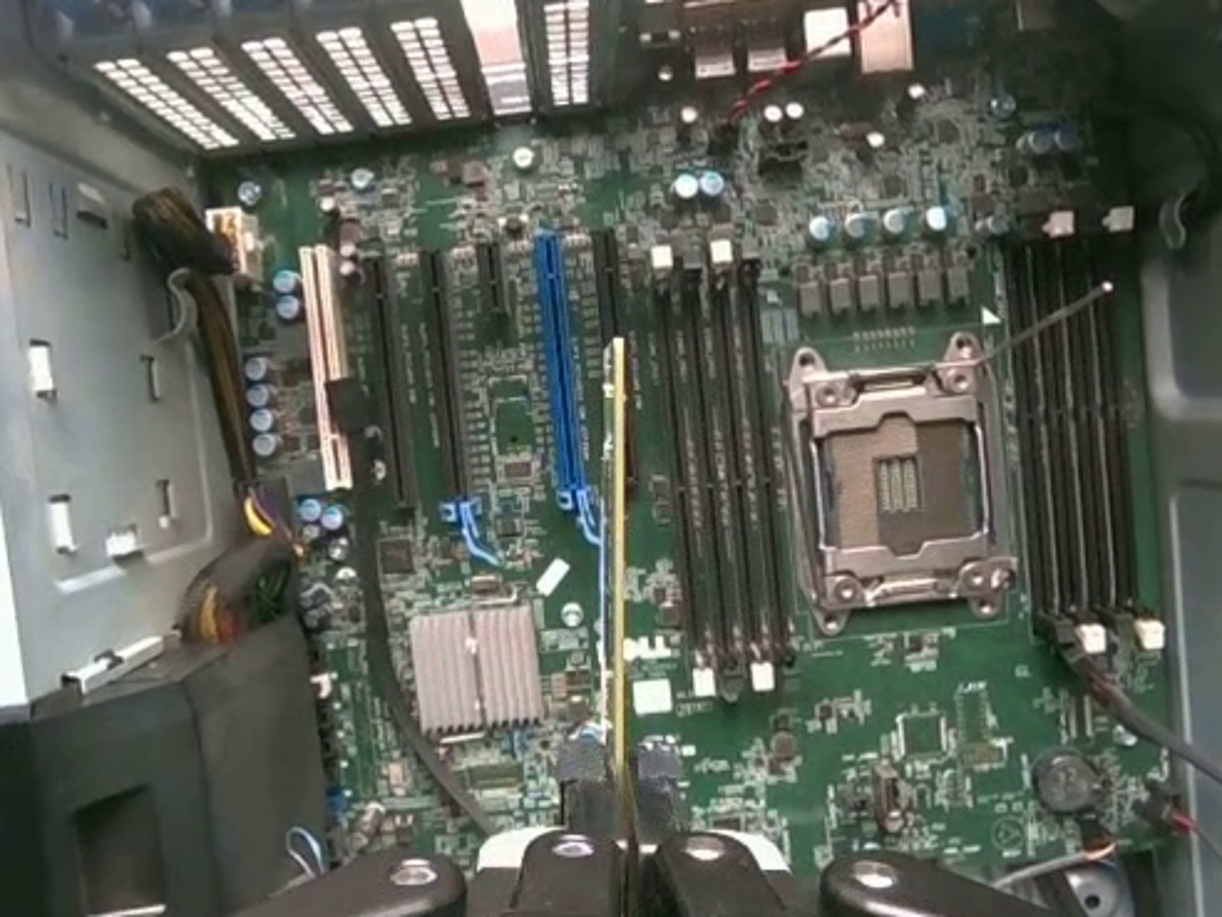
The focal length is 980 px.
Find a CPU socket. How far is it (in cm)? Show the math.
Position in the image: (897, 446)
Endpoints: (889, 368), (912, 603)
Size in pixels = √((912 - 889)² + (603 - 368)²) = 236 px
Real size ≈ 8.4 cm
Distance from the camera = focal length × real size / size in pixels = 980 × 8.4 / 236 = 34.9 cm
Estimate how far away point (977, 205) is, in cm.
34.5
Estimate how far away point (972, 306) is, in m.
0.347
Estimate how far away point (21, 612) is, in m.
0.219
